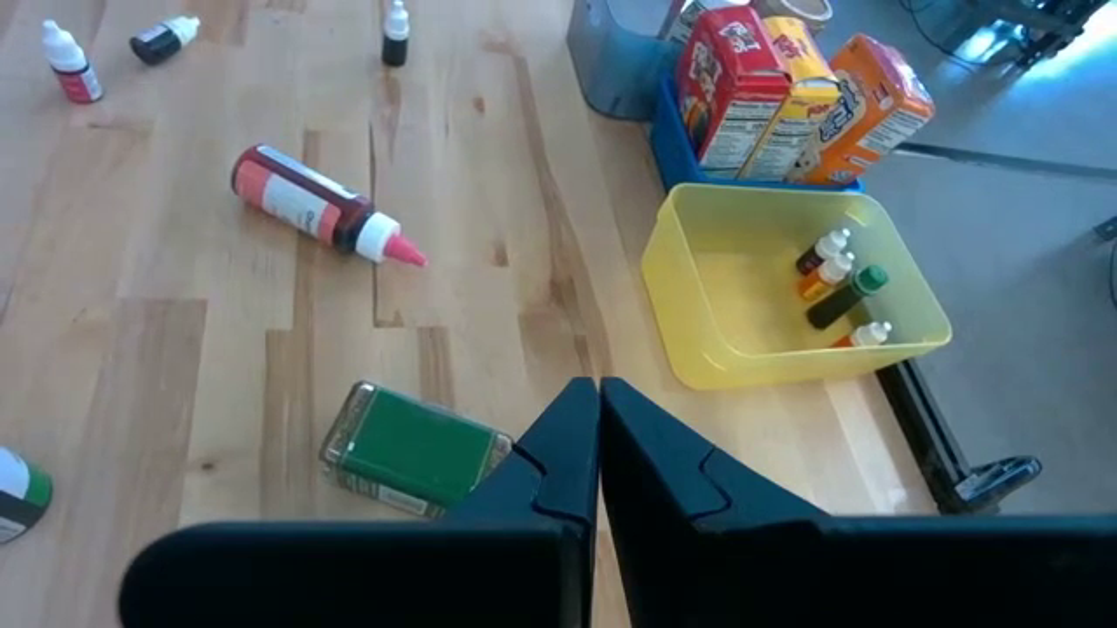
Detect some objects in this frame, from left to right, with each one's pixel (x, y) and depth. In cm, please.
1. small dropper bottle: [68, 61], 32.8 cm
2. small dropper bottle: [154, 46], 36.7 cm
3. red bottle with pink tip: [267, 178], 32.0 cm
4. small dropper bottle: [397, 28], 41.9 cm
5. green-capped container: [418, 457], 25.7 cm
6. blue plastic bin: [676, 161], 42.8 cm
7. yellow plastic bin: [719, 276], 42.6 cm
8. red food box: [732, 82], 35.2 cm
9. yellow food box: [814, 93], 36.1 cm
10. small dropper bottle: [829, 273], 41.6 cm
11. small dropper bottle: [831, 245], 42.3 cm
12. small dropper bottle: [875, 334], 38.3 cm
13. orange food box: [882, 103], 38.2 cm

